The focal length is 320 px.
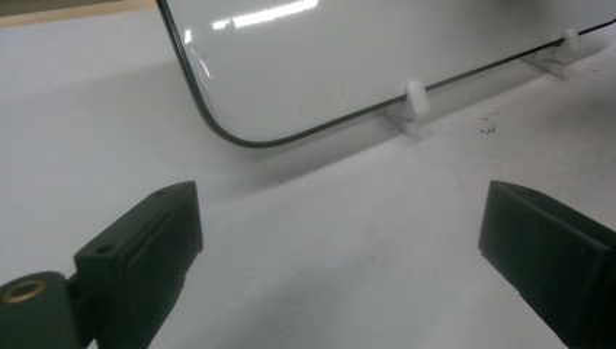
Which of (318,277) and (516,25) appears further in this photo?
(516,25)

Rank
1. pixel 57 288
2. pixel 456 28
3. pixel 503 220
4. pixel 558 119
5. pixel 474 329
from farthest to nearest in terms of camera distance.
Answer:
1. pixel 558 119
2. pixel 456 28
3. pixel 474 329
4. pixel 503 220
5. pixel 57 288

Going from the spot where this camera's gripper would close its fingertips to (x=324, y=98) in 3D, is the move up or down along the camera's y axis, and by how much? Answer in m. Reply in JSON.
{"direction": "up", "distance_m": 0.049}

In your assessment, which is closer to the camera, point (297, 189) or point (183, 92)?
point (297, 189)

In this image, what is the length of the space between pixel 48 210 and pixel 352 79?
177mm

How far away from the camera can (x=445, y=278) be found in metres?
0.15

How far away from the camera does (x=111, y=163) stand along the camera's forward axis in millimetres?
186

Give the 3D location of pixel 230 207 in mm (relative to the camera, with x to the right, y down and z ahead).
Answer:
(-42, 17, 169)

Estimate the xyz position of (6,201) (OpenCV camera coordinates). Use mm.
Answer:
(-160, 14, 167)

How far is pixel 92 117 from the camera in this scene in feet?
0.69

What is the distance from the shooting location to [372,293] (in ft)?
0.47

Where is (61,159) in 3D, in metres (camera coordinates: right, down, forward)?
(-0.147, -0.009, 0.187)

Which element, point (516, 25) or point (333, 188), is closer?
point (333, 188)

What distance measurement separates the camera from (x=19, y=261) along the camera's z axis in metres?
0.15

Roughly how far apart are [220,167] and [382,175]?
0.10 meters

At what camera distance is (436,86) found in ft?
0.67

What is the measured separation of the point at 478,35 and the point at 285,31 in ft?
0.46

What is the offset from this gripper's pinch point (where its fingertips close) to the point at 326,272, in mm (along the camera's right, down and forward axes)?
(-1, 38, 34)

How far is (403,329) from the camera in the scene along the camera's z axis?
5.22 inches

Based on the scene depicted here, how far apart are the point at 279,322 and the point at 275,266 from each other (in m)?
0.03

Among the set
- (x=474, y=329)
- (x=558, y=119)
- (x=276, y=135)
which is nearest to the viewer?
(x=474, y=329)

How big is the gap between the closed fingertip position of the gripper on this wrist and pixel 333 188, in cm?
6.6

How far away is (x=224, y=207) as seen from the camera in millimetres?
169

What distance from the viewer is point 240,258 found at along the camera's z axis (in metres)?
0.15

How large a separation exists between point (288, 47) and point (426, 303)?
139 mm

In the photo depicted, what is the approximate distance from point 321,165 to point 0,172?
18.4 cm

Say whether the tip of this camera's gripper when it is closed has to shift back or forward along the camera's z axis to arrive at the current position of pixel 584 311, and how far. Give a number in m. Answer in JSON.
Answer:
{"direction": "back", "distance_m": 0.049}
